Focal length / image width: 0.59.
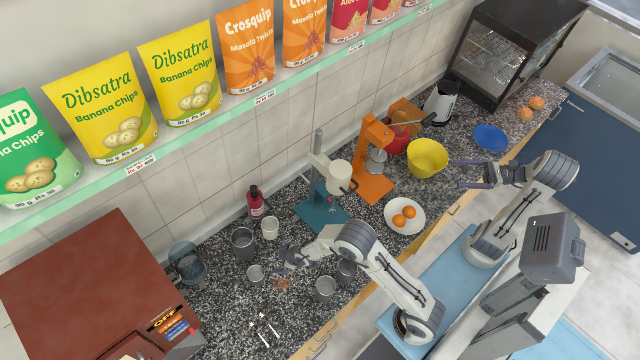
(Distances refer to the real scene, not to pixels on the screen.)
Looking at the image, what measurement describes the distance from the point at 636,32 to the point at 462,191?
6.228 feet

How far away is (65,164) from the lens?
32.29 inches

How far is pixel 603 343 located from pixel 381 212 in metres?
1.836

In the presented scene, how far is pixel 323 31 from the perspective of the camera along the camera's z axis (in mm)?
1126

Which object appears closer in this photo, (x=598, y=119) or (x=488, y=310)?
(x=488, y=310)

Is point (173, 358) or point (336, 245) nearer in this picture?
point (336, 245)

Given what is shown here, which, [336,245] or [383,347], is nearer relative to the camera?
[336,245]

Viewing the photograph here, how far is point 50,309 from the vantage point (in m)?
0.956

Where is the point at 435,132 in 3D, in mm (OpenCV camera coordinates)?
(646, -266, 2132)

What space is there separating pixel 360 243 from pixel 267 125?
72.2 cm

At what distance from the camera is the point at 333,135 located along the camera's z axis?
1.966m

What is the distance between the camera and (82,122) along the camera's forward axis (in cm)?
78.4

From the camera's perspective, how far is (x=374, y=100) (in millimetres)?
2030

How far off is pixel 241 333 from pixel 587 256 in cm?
257.0

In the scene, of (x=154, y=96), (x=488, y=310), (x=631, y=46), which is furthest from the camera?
(x=631, y=46)

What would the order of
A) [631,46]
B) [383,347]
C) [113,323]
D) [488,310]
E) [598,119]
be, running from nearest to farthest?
[113,323], [488,310], [383,347], [598,119], [631,46]

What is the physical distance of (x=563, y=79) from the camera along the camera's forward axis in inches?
120.85

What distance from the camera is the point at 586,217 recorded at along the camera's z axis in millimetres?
2839

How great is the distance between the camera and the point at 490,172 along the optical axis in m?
1.299

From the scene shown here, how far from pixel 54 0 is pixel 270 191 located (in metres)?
1.169

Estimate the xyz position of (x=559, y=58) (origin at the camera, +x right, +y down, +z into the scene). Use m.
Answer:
(1.889, -0.958, 3.008)

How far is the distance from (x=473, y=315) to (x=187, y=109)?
100.0 centimetres

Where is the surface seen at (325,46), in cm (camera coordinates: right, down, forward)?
(1.7, -42.4, 121.1)
